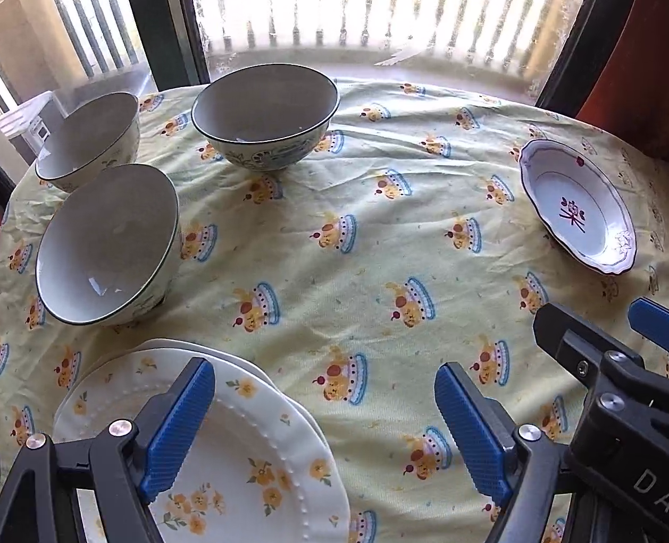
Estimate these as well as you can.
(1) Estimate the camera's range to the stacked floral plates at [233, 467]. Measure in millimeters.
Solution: 165 millimeters
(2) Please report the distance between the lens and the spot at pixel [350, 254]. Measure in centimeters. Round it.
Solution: 26 centimeters
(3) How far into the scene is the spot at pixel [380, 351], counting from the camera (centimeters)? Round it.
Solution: 23 centimeters
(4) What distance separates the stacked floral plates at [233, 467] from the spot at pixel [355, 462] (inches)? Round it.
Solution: 3 inches
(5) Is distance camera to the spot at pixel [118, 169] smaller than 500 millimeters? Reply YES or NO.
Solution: YES
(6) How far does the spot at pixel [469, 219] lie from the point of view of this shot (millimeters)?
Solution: 285 millimeters
